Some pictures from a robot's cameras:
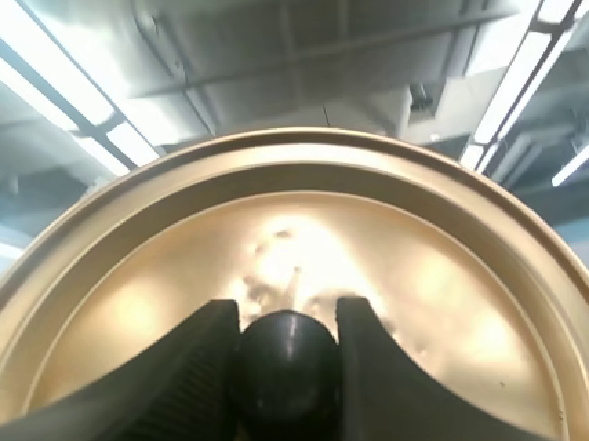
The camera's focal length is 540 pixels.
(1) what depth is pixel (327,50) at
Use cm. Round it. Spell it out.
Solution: two hundred twenty-eight centimetres
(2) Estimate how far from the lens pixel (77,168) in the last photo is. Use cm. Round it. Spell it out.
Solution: three hundred fifty centimetres
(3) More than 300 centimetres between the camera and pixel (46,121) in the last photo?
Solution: no
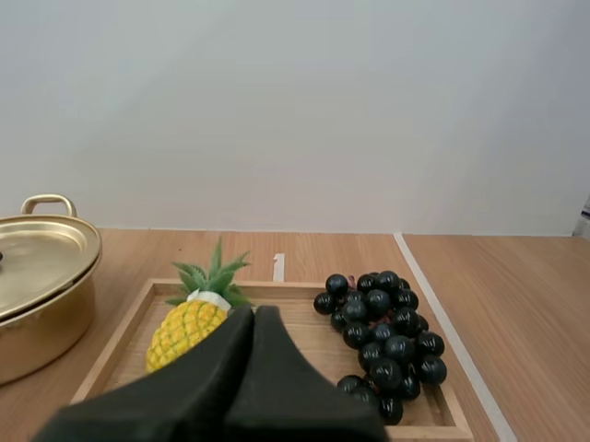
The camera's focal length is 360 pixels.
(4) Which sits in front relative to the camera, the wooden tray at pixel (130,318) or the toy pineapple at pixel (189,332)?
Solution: the toy pineapple
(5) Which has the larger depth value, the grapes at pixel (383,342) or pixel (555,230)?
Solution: pixel (555,230)
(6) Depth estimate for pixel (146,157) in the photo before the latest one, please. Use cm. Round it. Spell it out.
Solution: two hundred sixty-nine centimetres
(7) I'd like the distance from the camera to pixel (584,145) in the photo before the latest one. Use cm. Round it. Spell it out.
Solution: four hundred twenty-eight centimetres
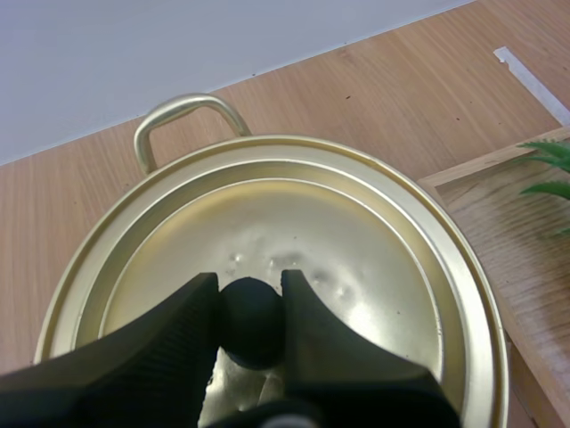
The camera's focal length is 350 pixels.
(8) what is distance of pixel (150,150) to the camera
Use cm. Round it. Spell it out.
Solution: sixteen centimetres
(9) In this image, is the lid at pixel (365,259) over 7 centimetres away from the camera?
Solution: yes
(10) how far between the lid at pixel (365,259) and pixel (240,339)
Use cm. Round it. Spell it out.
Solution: six centimetres
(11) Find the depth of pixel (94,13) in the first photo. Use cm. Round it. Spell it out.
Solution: two hundred seven centimetres
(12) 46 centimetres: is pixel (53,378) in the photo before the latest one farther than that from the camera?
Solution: no
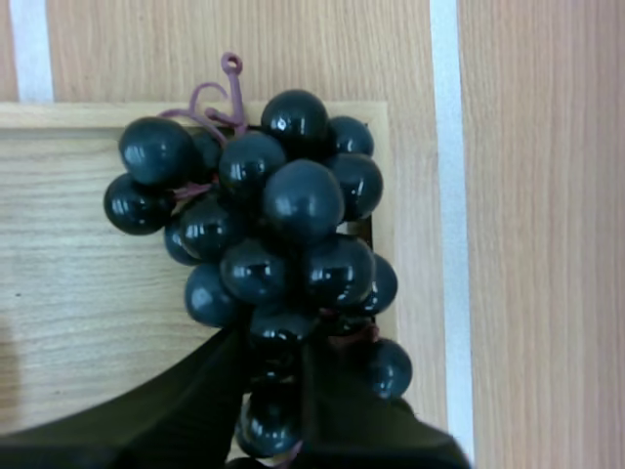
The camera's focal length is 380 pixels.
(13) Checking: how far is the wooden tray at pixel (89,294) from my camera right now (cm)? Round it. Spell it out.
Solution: fourteen centimetres
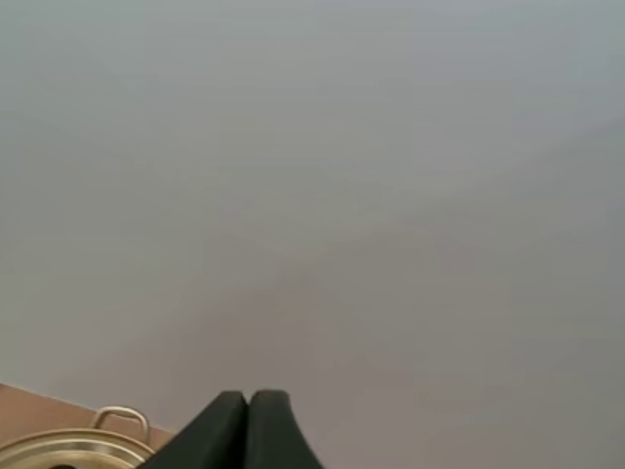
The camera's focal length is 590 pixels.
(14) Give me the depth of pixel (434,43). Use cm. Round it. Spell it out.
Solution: forty-eight centimetres
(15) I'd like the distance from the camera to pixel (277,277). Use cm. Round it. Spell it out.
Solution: fifty-seven centimetres
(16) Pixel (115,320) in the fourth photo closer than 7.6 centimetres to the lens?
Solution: no
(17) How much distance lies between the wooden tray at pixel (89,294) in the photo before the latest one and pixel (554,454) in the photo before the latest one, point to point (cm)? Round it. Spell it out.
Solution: twenty-two centimetres
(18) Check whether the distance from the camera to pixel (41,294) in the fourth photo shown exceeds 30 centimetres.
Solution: no
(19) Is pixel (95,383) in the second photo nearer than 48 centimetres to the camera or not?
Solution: yes
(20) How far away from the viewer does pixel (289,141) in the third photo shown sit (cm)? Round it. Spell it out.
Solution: sixteen centimetres
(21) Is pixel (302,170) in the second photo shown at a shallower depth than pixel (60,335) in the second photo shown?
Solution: no
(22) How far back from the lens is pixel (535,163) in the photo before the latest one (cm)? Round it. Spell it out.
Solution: seventeen centimetres
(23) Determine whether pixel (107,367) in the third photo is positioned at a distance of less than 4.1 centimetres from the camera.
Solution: no
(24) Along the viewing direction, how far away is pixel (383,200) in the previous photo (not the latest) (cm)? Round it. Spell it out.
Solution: fourteen centimetres
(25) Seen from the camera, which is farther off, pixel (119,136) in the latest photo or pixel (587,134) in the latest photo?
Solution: pixel (119,136) in the latest photo
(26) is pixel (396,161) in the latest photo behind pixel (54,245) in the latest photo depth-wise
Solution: no
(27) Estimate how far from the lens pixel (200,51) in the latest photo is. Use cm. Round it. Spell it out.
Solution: fifty-two centimetres
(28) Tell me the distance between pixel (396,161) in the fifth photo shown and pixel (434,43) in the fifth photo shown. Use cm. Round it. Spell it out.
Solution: ten centimetres
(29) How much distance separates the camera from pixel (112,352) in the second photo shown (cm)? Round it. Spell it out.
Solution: twenty-seven centimetres
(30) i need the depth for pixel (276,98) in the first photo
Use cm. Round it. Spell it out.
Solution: two hundred sixty centimetres
